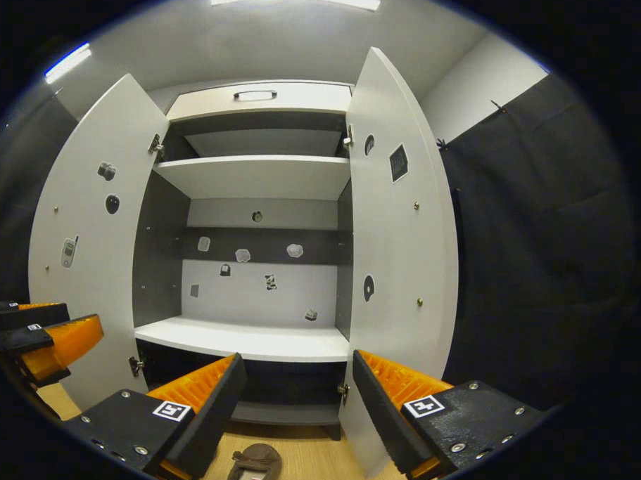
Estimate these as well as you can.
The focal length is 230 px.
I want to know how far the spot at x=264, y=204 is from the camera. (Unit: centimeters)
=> 71.7
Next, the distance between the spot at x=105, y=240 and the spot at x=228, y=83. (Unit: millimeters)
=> 610
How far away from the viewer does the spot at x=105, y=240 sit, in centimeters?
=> 26.4
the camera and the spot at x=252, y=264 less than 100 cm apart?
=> yes
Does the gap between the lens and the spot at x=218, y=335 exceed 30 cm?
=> yes
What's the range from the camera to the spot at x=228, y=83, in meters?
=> 0.488
